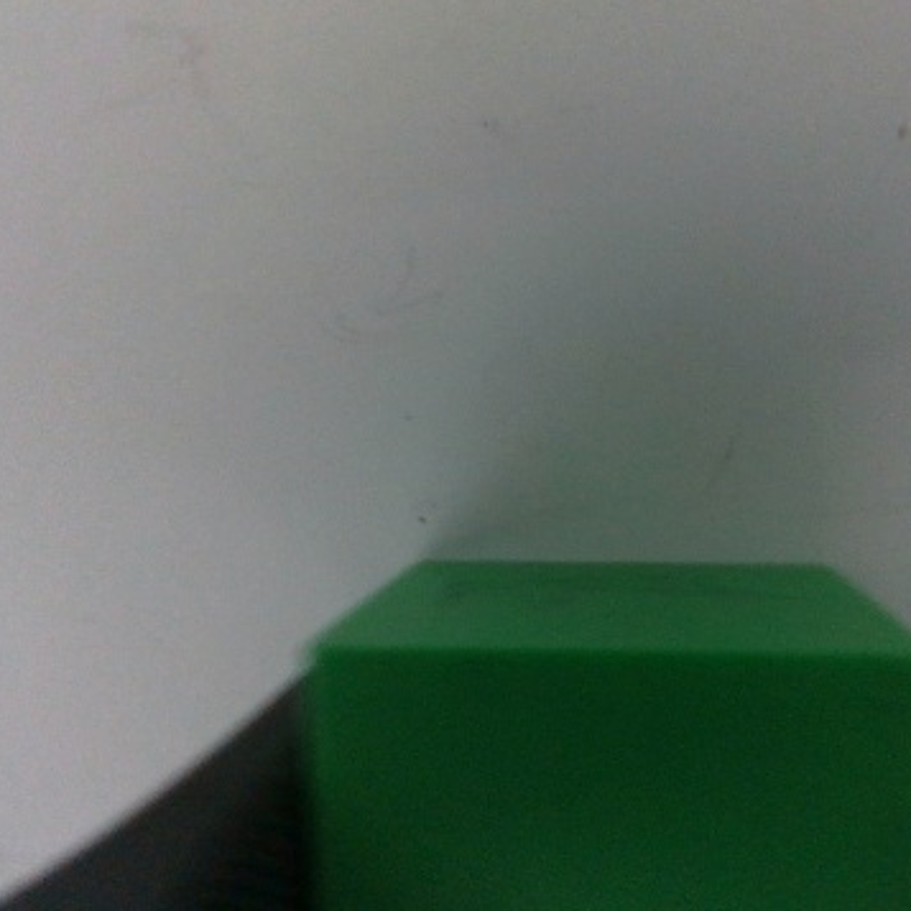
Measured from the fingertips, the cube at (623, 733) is 3.7cm away.
